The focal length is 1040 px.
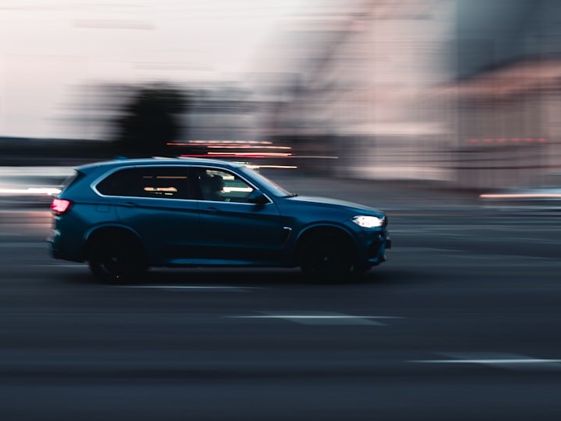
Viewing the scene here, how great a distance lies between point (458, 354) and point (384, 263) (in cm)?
674

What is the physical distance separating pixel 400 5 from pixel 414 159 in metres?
11.6

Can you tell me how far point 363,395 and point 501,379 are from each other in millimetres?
1038

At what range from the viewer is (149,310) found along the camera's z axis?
9885 mm

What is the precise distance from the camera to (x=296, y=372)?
277 inches

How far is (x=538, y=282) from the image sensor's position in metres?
12.3

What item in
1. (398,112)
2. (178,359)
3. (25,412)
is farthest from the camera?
(398,112)

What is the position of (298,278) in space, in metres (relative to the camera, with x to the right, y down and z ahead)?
(0.21, 0.81, 12.27)

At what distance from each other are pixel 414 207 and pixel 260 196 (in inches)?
946

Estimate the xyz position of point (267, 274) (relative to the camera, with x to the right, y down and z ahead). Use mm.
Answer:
(-153, 779, 12752)

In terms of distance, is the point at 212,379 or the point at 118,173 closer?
the point at 212,379

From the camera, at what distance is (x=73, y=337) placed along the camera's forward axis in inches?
331

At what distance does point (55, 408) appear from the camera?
6018 millimetres

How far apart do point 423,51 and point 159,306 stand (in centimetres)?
5565

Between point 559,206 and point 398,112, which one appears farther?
point 398,112

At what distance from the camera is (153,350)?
7.86 metres

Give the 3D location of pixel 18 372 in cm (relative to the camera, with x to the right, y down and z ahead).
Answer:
(-176, 109, 704)

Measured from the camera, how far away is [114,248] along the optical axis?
11.8 m

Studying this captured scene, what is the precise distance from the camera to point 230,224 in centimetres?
1165

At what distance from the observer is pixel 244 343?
8136 mm

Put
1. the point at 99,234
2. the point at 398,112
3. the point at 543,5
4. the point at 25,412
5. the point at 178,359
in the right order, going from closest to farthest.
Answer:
1. the point at 25,412
2. the point at 178,359
3. the point at 99,234
4. the point at 543,5
5. the point at 398,112

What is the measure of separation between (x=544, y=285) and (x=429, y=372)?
212 inches
